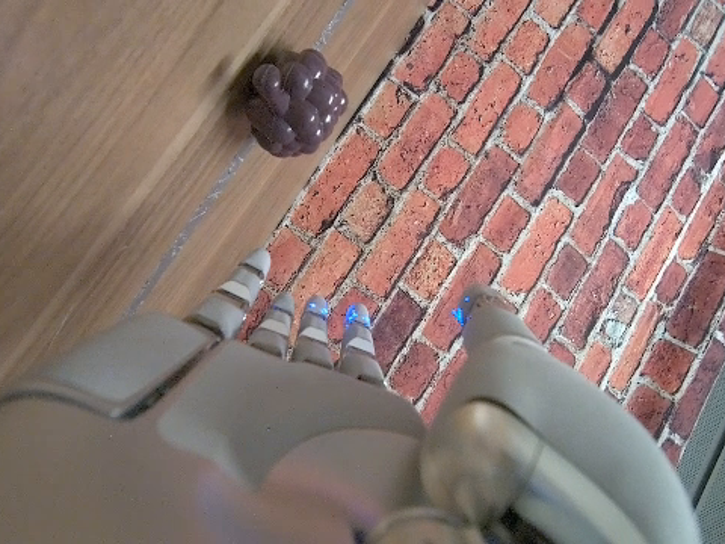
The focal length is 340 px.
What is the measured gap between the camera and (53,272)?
0.161 meters

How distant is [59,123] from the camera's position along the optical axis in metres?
0.124

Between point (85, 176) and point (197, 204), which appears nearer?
point (85, 176)

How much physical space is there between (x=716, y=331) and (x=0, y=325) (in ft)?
3.137

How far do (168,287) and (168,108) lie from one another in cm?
16.8

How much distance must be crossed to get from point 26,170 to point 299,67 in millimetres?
145

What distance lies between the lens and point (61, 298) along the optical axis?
176 mm

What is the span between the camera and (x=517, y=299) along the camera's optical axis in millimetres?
581

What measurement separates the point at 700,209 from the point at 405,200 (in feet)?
1.934

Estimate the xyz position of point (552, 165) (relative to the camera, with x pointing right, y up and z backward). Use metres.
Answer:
(0.335, 0.174, -0.618)

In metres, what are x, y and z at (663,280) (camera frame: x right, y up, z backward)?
(0.566, -0.016, -0.658)

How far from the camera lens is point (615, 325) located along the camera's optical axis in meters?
0.621

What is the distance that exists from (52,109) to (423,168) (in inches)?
20.32

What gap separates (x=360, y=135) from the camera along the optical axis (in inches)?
22.30

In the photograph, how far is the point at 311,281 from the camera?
1.727 feet

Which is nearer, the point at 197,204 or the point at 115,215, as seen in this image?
the point at 115,215

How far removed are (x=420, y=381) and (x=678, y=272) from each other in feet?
1.809

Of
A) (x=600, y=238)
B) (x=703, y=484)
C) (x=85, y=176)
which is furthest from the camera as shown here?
(x=703, y=484)

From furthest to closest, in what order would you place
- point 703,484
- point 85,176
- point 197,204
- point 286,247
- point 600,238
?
point 703,484 → point 600,238 → point 286,247 → point 197,204 → point 85,176

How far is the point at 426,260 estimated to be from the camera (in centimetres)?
56.0

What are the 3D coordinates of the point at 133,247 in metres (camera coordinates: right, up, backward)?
(-0.148, 0.015, -0.211)

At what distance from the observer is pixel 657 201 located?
0.657m

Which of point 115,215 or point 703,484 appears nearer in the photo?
point 115,215
